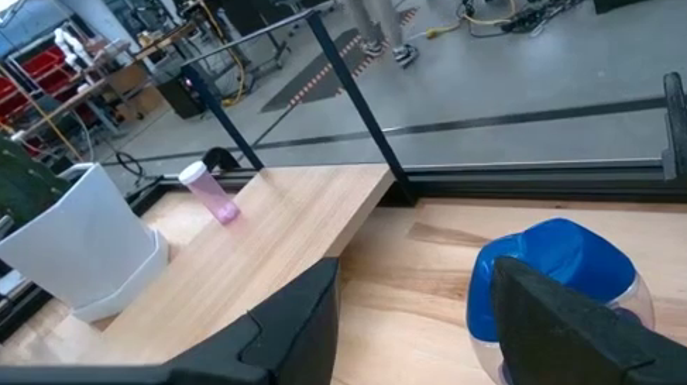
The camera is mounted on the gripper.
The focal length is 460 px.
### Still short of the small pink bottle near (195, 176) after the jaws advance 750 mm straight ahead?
Nope

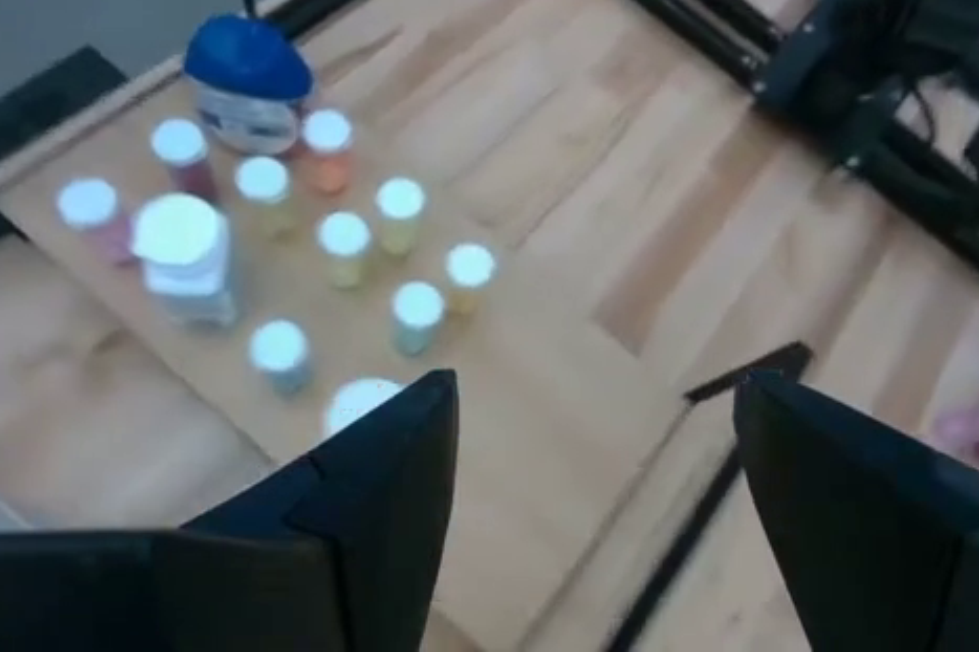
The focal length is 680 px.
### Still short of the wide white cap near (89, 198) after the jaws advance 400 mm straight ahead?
Nope

